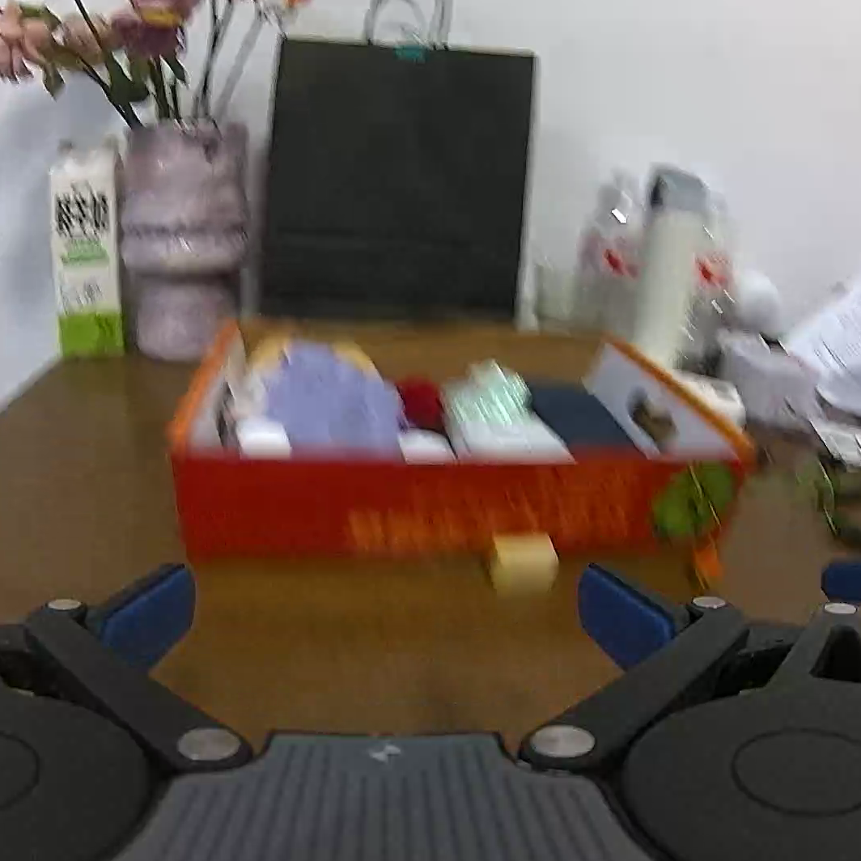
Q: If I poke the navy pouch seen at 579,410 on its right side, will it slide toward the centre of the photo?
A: yes
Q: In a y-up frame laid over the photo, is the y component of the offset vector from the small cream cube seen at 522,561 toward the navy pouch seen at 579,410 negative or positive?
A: positive
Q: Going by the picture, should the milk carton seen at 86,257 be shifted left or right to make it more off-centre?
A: left
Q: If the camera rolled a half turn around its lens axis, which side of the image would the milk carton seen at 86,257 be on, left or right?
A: right
